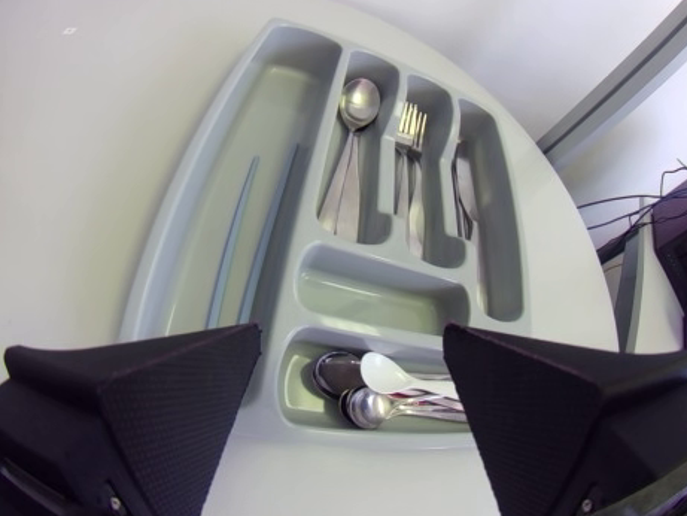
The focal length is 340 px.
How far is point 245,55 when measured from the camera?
0.24 metres

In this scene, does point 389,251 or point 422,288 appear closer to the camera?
point 389,251

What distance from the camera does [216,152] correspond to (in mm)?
245

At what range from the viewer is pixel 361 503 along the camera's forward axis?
7.32 inches

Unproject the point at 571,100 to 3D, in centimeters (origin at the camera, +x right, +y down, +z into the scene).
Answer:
(55.3, -37.9, 62.2)

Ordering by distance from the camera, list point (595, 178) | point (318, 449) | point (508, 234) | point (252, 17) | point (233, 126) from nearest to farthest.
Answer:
point (318, 449) → point (233, 126) → point (508, 234) → point (252, 17) → point (595, 178)

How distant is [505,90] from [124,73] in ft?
2.41

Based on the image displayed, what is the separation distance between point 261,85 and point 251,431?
308 mm

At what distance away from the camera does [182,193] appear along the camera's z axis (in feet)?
0.61

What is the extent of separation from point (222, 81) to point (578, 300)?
494mm

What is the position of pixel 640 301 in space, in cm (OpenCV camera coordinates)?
(56.6, 9.3, 46.1)

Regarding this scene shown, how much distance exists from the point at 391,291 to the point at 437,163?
5.96 inches

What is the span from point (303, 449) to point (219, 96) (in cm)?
25.0

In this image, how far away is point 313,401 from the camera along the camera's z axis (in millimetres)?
206

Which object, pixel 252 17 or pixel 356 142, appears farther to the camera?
pixel 252 17

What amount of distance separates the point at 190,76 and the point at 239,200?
0.539 feet

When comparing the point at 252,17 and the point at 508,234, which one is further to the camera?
the point at 252,17

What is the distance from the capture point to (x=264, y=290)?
0.22 m

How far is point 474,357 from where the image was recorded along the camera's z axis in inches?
3.49

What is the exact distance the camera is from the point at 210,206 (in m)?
0.24

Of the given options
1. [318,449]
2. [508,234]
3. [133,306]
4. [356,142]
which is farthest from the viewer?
[356,142]

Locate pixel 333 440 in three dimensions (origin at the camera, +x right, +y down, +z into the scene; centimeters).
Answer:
(-0.7, 10.4, 17.3)

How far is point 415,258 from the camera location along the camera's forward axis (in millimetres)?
227
